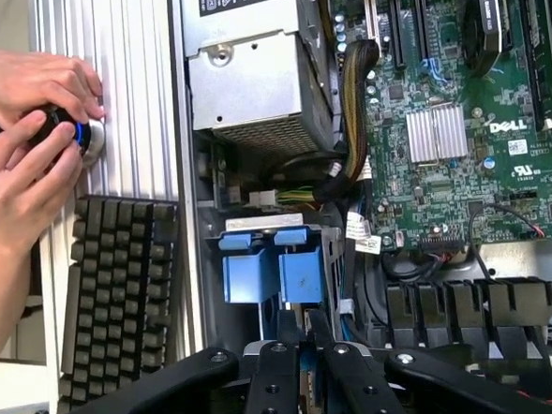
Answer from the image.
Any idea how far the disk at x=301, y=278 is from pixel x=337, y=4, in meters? 0.265 meters
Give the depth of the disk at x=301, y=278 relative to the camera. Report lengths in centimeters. 19.7 centimeters
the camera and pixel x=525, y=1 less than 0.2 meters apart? no
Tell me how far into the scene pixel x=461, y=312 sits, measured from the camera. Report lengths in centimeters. 23.4 centimeters
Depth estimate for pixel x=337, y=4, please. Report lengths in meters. 0.334 meters
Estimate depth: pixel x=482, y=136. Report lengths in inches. 11.9 inches
